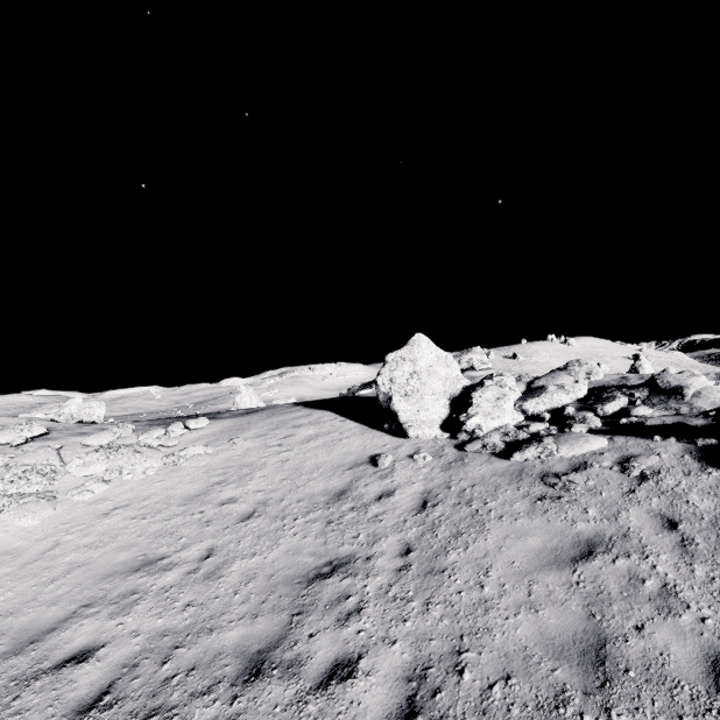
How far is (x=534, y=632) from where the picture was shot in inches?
184

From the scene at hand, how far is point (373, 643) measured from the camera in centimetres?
498

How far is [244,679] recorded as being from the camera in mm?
4788

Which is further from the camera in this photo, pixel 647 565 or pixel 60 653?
pixel 60 653

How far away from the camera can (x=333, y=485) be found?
9.63 meters

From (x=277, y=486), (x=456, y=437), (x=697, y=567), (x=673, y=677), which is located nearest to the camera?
(x=673, y=677)

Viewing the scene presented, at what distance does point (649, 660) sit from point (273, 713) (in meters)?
4.23

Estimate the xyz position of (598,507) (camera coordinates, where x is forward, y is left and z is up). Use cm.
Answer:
(653, -415, -259)

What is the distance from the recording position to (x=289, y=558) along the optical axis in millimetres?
7101

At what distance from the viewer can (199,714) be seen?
4.43 m

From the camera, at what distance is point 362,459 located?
10.8 m

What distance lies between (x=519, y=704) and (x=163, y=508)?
8949 millimetres

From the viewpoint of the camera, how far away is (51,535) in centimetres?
908

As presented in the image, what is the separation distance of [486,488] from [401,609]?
3404mm

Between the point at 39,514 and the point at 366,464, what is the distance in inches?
350

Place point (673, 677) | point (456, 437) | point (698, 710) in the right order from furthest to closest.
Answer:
point (456, 437), point (673, 677), point (698, 710)

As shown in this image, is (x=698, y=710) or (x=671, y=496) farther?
(x=671, y=496)

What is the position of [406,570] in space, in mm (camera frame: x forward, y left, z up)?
(6236, -769, -3549)

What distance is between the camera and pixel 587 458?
8096 millimetres

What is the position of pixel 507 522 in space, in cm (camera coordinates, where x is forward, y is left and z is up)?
(676, -266, -297)

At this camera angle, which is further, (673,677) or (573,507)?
(573,507)

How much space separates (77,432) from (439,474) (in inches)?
617

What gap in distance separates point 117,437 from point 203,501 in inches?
284
